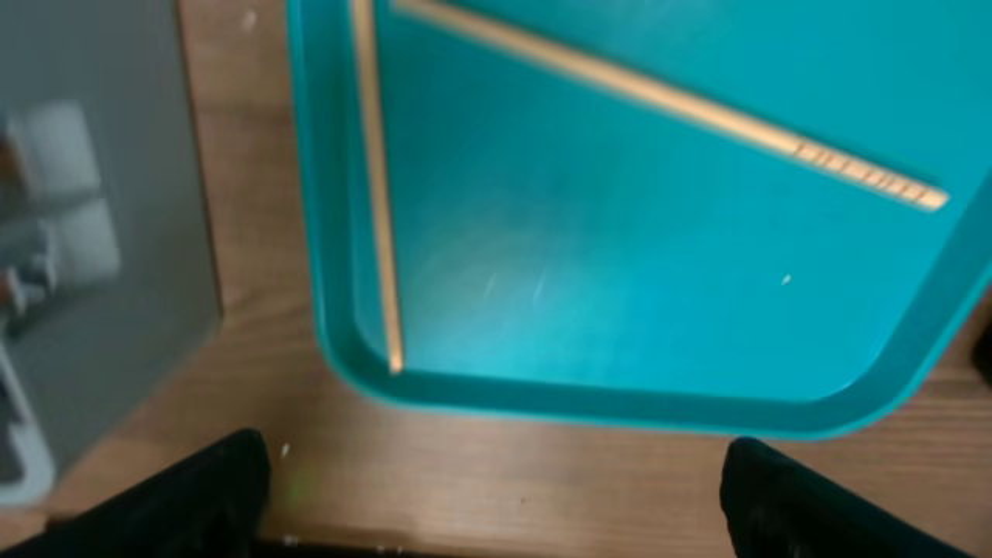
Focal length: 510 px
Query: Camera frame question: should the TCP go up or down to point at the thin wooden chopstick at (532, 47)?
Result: Up
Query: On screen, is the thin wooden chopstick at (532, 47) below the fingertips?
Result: No
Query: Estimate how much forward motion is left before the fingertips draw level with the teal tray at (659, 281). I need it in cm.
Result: 14.6 centimeters
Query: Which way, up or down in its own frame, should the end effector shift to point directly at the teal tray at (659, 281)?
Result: Down
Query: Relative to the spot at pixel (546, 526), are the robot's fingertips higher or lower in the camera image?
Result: Higher
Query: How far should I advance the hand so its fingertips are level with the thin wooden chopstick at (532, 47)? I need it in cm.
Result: 14.3 centimeters
